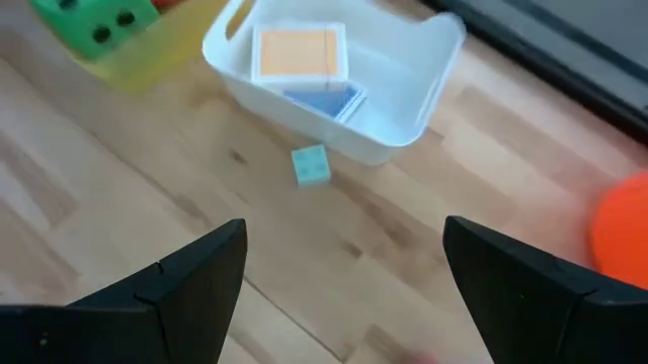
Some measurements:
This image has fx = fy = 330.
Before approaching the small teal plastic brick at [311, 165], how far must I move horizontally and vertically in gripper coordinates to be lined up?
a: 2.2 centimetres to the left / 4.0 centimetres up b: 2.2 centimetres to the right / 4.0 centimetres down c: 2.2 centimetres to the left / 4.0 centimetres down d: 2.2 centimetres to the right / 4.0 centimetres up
c
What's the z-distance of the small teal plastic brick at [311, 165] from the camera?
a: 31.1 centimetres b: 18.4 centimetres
a
